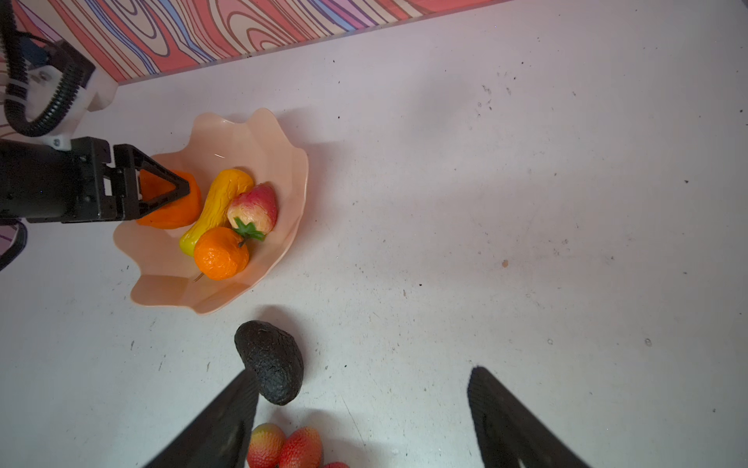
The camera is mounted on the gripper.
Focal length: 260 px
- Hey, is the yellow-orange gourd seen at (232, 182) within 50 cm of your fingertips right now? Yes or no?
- Yes.
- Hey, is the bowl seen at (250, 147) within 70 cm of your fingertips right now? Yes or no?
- Yes.
